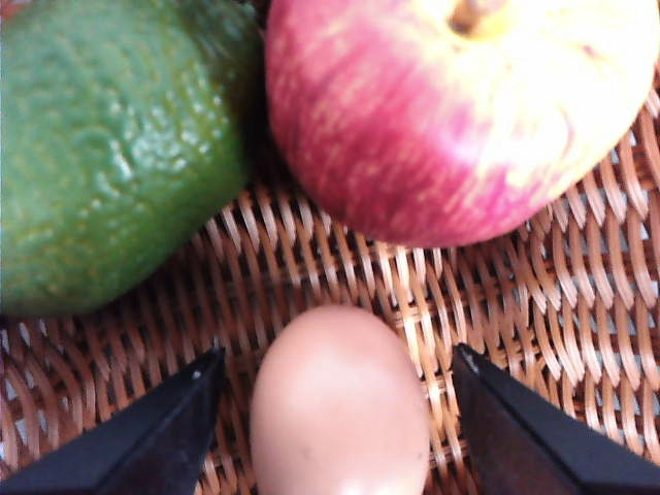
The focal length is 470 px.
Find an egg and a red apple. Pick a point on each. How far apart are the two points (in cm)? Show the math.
Egg: pixel (340, 411), depth ≈ 10.2 cm
Red apple: pixel (431, 121), depth ≈ 6.9 cm
Gap across the image ≈ 5.6 cm
Depth gap = 10.2 - 6.9 = 3.3 cm
Straight-line distance = sqrt(gap across the image^2 + depth gap^2) = sqrt(5.6^2 + 3.3^2) = 6.5 cm
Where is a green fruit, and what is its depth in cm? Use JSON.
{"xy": [134, 97], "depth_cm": 8.1}
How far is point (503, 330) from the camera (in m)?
0.14
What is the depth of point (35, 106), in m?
0.08
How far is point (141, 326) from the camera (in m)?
0.13
